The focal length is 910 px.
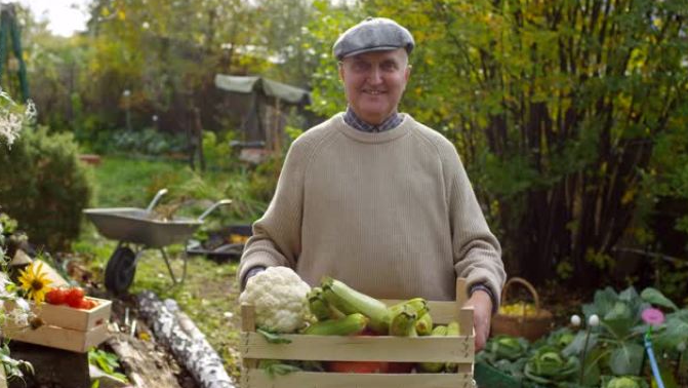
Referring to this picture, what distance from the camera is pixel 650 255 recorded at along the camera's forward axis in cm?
768

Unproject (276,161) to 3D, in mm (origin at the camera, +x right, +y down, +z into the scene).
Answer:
(-969, -462, 13095)

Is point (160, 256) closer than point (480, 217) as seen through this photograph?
No

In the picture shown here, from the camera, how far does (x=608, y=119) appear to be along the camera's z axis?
7.28m

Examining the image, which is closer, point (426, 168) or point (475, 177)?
point (426, 168)

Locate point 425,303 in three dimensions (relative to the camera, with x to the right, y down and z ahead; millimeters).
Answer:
(204, 275, 2300)

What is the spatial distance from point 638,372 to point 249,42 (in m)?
19.9

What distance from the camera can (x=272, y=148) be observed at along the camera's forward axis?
1731cm

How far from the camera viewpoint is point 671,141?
21.6 feet

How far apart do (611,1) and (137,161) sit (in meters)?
14.7

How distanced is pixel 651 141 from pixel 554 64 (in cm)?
95

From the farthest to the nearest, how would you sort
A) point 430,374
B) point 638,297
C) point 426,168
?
point 638,297 → point 426,168 → point 430,374

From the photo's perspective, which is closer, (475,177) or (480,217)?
(480,217)

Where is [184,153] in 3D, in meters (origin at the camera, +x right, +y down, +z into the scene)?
(-3.88, -0.98, 22.18)

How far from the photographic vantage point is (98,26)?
24.4 meters

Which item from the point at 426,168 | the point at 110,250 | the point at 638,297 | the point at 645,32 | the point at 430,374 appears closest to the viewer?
the point at 430,374

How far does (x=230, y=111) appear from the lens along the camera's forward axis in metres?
23.5

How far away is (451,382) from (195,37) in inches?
865

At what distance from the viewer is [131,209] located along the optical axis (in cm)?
845

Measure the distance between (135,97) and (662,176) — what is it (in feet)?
61.6

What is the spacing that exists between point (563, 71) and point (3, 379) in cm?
519

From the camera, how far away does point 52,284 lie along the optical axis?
17.1 feet

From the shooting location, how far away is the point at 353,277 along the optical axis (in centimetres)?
271
